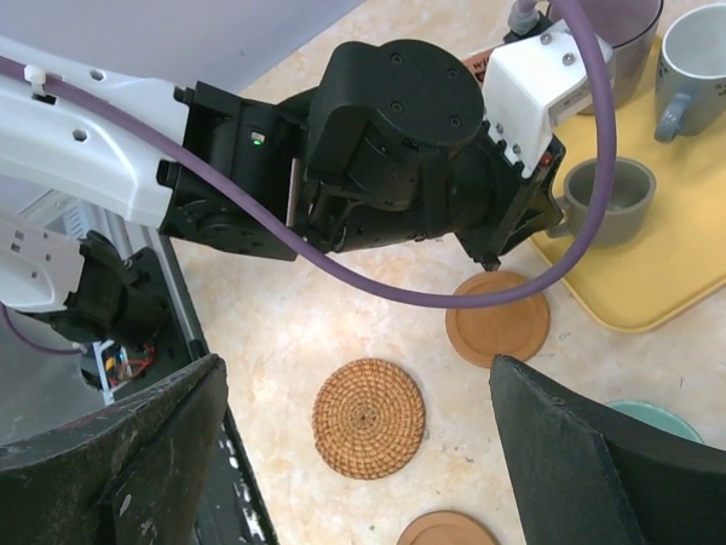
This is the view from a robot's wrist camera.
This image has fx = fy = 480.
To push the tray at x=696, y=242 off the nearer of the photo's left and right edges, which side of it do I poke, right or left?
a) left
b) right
a
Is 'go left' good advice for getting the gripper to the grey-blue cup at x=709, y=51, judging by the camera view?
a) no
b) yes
a
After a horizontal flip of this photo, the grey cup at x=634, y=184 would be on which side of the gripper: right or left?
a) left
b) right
a
